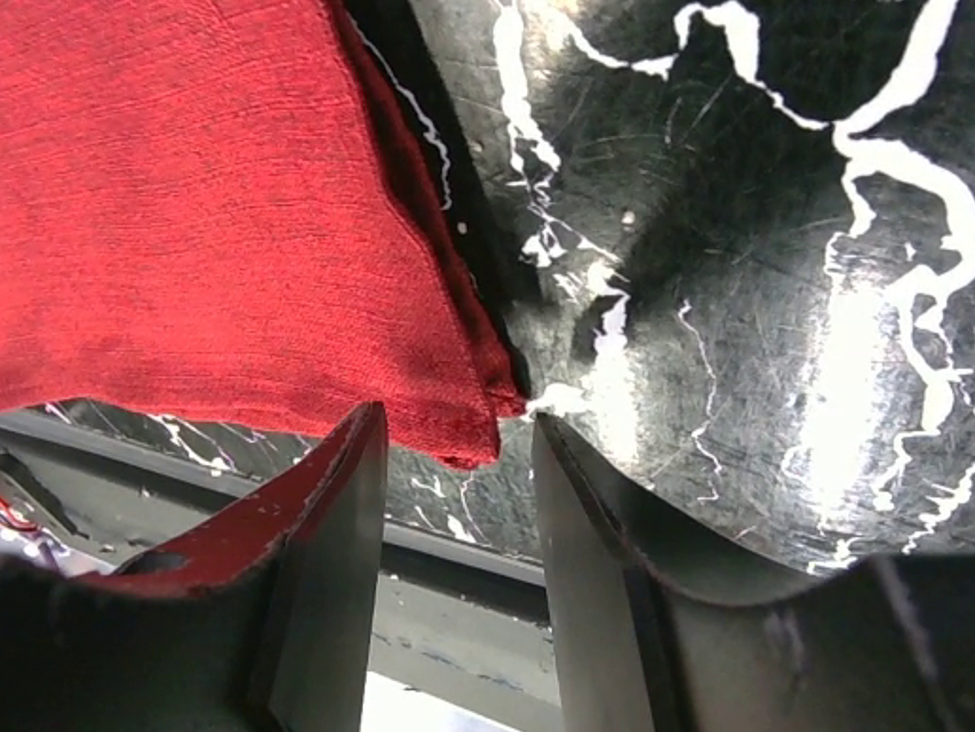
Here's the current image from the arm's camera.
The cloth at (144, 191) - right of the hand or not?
no
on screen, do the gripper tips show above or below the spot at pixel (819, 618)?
above
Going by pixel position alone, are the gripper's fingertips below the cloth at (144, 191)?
yes
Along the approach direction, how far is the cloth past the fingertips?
4.6 centimetres
